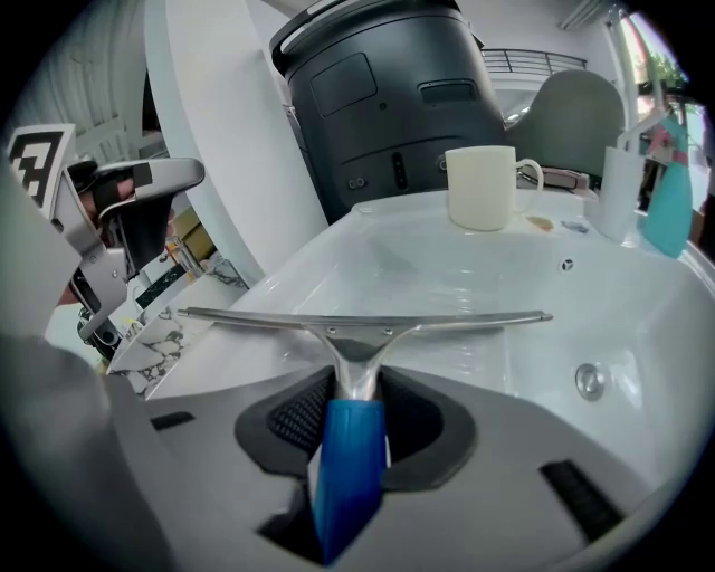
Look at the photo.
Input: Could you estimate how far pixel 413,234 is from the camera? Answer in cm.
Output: 24.3 centimeters from the camera.
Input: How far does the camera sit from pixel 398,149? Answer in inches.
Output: Depth: 12.3 inches.
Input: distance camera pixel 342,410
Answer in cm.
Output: I'd say 7.7 centimeters.
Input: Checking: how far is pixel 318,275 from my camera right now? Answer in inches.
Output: Roughly 9.4 inches from the viewpoint.
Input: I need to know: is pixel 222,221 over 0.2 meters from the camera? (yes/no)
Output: Yes
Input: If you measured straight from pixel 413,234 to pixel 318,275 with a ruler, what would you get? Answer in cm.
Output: Looks like 15.5 centimeters.
